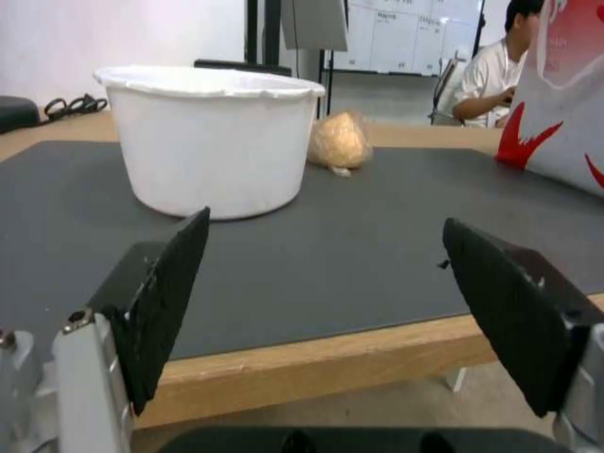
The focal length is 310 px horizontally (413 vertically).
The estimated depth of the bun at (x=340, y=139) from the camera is 44 cm.
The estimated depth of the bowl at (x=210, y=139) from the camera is 27 cm.
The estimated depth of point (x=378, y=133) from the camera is 71 cm.
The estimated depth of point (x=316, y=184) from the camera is 41 cm.
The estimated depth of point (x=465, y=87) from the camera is 198 cm.
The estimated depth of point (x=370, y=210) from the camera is 36 cm.
